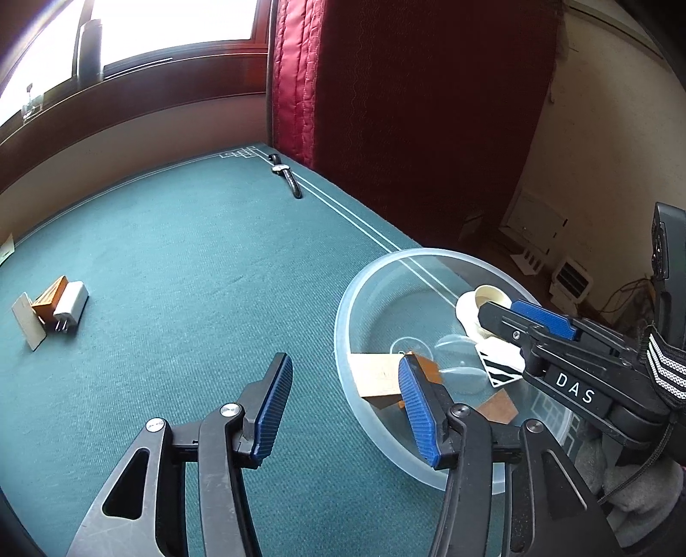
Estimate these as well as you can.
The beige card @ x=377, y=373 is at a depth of 14.6 cm.
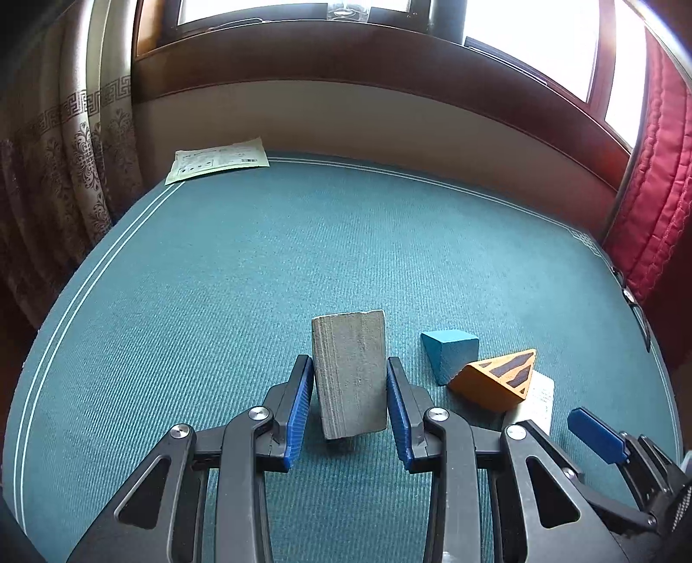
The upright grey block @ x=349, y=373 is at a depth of 10.3 cm.
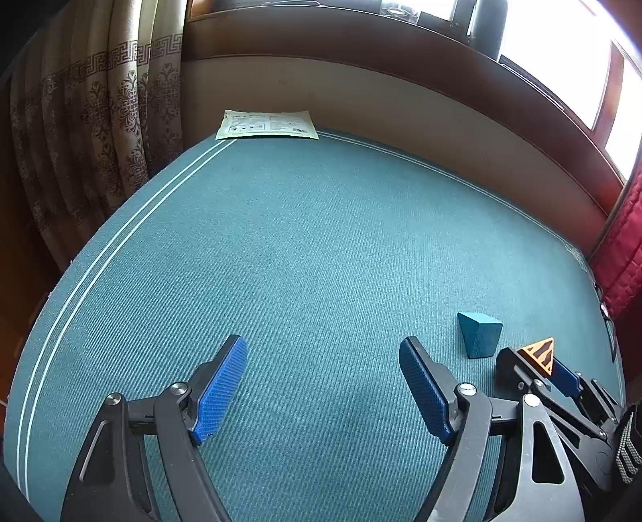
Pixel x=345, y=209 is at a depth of 22.2 cm.
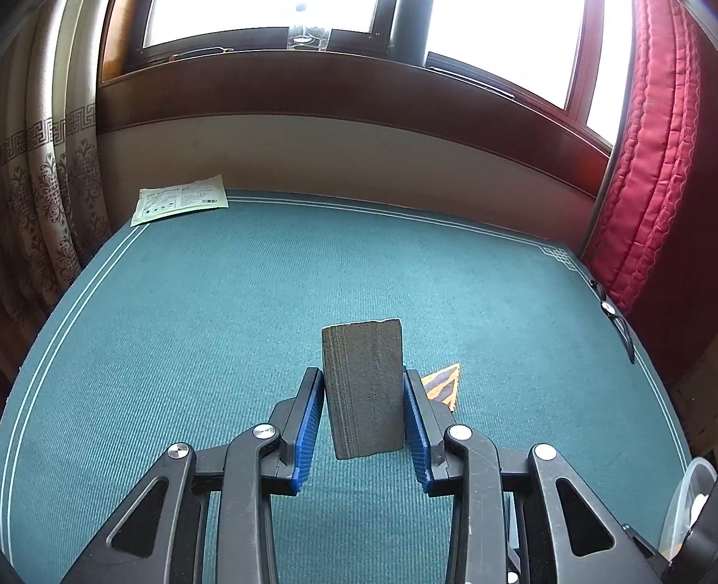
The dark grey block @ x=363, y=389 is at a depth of 10.3 cm.
